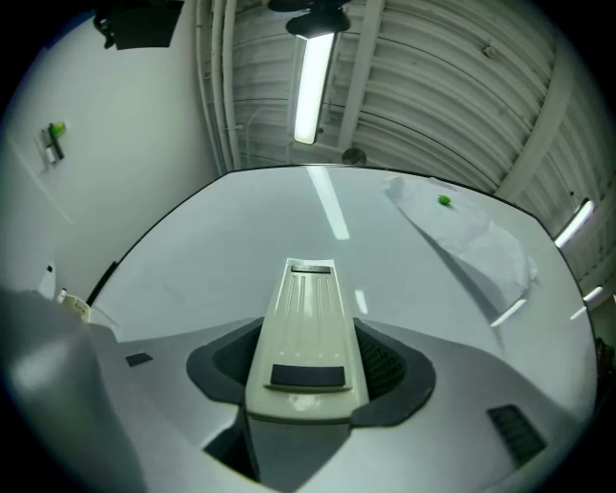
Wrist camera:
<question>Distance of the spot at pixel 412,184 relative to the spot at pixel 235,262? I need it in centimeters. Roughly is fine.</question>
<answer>approx. 37 cm</answer>
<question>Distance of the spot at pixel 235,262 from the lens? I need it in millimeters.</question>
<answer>approx. 174 mm</answer>
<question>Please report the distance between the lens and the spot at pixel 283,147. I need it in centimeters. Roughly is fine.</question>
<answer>approx. 153 cm</answer>
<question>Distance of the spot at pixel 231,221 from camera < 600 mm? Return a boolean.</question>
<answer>true</answer>
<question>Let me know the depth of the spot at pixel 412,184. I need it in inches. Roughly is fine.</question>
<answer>approx. 11 in</answer>
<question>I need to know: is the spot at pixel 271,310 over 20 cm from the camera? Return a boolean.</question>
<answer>false</answer>
